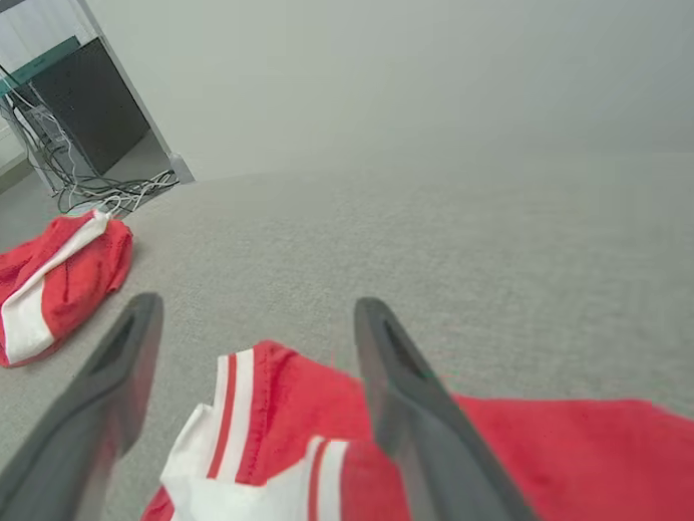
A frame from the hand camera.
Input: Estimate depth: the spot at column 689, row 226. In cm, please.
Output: 24.5cm
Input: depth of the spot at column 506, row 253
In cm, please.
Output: 26.6cm
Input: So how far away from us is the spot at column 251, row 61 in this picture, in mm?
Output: 770mm
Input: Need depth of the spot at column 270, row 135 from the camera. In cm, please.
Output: 84.9cm
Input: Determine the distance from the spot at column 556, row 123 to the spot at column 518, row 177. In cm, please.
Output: 31.7cm
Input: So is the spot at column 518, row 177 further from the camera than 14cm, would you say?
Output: Yes
